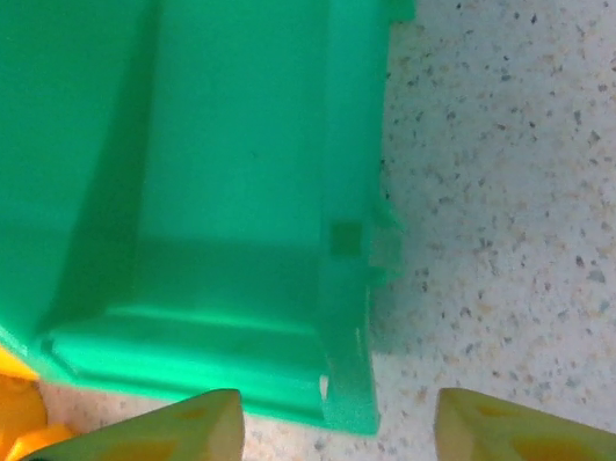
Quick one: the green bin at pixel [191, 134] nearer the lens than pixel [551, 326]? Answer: no
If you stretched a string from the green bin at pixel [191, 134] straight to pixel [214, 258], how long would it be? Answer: 5.2 centimeters
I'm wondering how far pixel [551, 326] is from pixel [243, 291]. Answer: 11.1 centimeters
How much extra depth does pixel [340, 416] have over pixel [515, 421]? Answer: 5.5 centimeters
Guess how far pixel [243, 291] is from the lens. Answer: 17.7 centimeters
